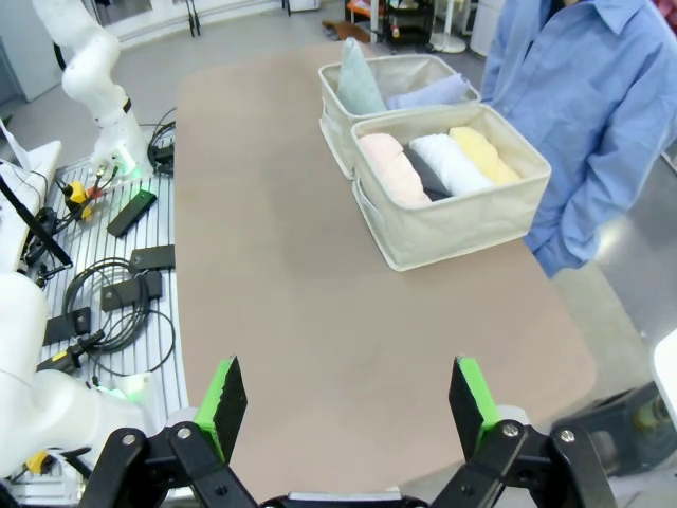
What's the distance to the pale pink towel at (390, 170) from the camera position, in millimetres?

Roughly 583 mm

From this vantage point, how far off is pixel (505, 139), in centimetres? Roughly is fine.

Roughly 63 cm

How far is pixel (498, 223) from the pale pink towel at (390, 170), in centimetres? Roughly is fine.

Roughly 19 cm

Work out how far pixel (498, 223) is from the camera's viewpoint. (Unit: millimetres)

Roughly 584 mm

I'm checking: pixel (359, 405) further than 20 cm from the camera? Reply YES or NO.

YES

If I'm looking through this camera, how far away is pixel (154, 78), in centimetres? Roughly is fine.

Roughly 287 cm

